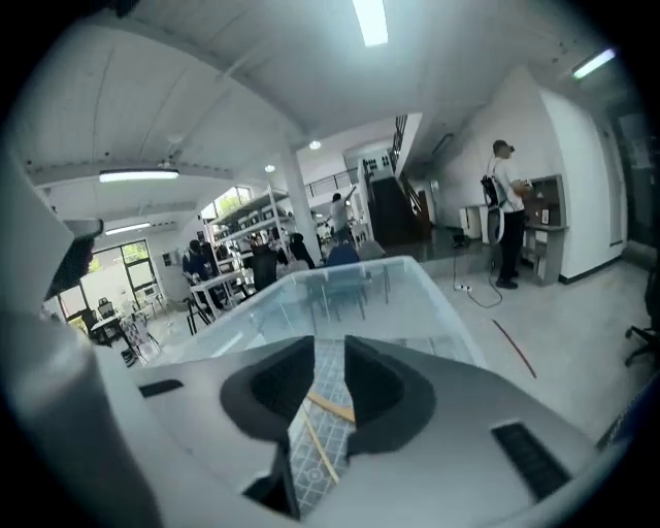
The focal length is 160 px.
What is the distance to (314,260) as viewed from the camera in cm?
268.4

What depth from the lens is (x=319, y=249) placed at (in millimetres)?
2720

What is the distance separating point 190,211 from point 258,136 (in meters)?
3.14

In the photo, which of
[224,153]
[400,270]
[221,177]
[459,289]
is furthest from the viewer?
[221,177]

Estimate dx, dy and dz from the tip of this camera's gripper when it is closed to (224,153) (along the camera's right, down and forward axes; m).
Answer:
(-1.832, -1.928, 1.959)

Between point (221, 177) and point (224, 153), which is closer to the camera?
point (224, 153)

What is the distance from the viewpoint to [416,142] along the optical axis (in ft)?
8.62

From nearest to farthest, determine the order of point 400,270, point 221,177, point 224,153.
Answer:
point 400,270 → point 224,153 → point 221,177

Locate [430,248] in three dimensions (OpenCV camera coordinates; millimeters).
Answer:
(2021, -268, 2832)

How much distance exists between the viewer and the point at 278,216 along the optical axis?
2.31 m

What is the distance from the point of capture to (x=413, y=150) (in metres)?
2.99

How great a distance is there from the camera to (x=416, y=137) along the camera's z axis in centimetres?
241.1

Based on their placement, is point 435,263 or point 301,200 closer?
point 435,263

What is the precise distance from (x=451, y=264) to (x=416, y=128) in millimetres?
2510

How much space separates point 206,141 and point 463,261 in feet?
13.89

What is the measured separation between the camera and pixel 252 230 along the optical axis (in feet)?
8.05

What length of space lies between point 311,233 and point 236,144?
201.1 centimetres

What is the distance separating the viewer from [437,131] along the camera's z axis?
2.36m

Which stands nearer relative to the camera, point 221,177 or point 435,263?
point 435,263

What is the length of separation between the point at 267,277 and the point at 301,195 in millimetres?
1446

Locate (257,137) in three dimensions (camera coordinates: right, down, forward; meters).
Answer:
(-1.197, -2.024, 2.015)

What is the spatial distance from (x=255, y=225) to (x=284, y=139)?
1555 mm

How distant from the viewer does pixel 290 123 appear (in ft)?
5.52

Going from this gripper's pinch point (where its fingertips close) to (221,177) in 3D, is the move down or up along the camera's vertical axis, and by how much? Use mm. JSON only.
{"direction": "up", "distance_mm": 1735}

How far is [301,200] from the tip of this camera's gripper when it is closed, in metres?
2.61

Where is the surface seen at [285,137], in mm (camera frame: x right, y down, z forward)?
(-772, -2106, 2190)

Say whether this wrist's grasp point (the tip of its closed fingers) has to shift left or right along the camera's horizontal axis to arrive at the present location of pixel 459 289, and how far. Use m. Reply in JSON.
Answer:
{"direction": "right", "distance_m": 1.661}
